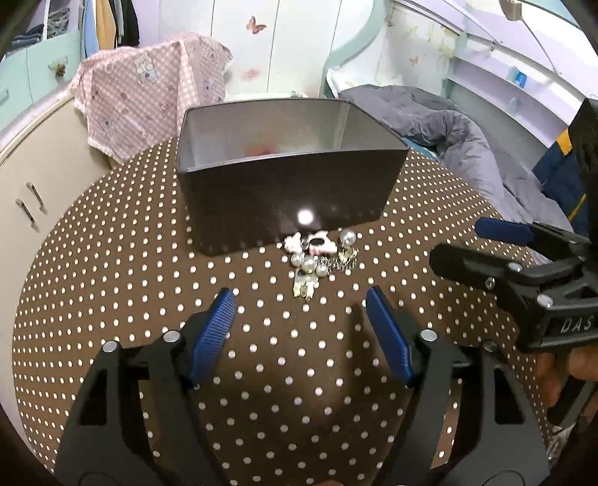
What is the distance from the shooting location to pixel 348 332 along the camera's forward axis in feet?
0.391

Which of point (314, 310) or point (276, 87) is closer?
point (314, 310)

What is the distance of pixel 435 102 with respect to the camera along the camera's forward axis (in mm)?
1134

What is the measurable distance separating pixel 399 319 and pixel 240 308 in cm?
8.5

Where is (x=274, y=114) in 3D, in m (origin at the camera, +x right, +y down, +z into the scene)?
(-0.021, -0.097, 0.174)

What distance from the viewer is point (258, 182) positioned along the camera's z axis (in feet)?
0.367

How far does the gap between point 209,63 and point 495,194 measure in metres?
1.305

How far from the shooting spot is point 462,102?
138.0 centimetres

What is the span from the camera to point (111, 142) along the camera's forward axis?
0.656 meters

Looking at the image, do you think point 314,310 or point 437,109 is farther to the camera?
point 437,109

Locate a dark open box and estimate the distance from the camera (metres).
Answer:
[287, 195], 0.125 metres

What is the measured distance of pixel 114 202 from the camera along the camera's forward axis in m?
0.160

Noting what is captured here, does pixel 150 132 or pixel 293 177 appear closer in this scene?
pixel 293 177

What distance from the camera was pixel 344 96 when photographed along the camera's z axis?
3.838 feet

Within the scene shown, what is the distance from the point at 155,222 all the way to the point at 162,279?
52mm

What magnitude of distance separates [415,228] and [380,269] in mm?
60

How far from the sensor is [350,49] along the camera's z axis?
1.179 m

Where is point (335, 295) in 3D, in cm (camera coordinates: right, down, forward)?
(2.1, 3.8, 13.4)
